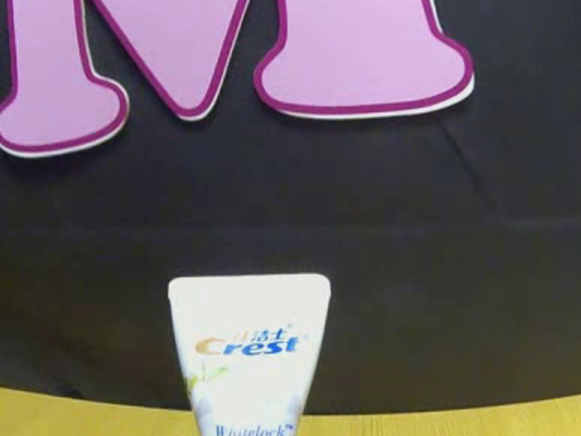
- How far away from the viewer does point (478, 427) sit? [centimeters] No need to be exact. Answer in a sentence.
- The depth of point (478, 427) is 40 centimeters.
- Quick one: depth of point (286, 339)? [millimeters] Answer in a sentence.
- The camera sees point (286, 339) at a depth of 126 millimeters.
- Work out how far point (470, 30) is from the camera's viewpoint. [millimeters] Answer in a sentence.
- In this image, the depth of point (470, 30) is roughly 304 millimeters.
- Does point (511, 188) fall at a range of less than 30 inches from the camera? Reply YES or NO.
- YES.
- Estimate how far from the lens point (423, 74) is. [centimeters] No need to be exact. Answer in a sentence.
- Point (423, 74) lies at roughly 32 centimeters from the camera.
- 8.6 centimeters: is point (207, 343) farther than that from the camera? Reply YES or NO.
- YES.
